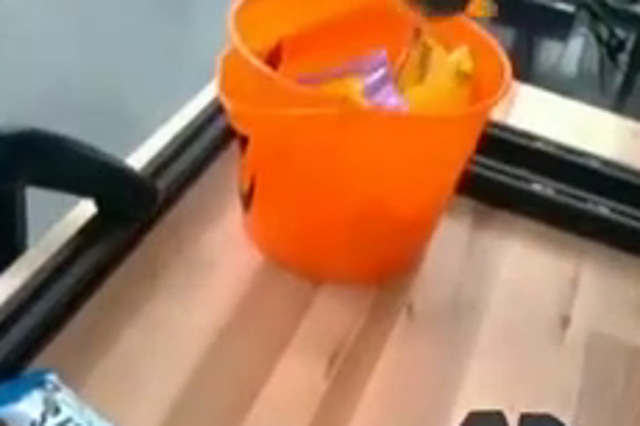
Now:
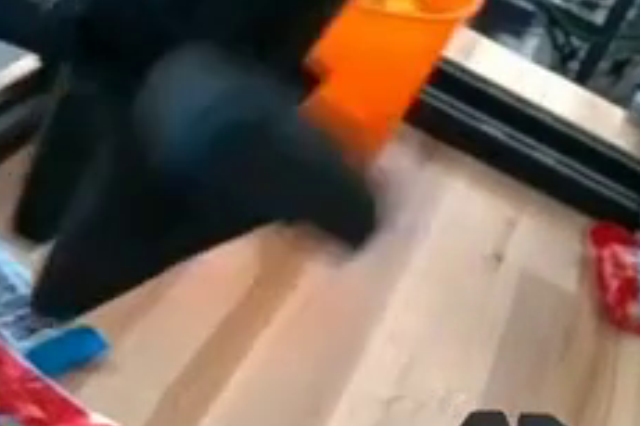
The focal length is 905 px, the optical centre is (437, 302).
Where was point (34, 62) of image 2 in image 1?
[93, 206]
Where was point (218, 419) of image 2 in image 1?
out of view
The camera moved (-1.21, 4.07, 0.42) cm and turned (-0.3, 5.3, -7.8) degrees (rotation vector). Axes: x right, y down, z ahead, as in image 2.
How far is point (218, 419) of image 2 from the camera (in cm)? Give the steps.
Same point in image 1: out of view, so can't triangulate
Depth by eye ≈ 35.3 cm
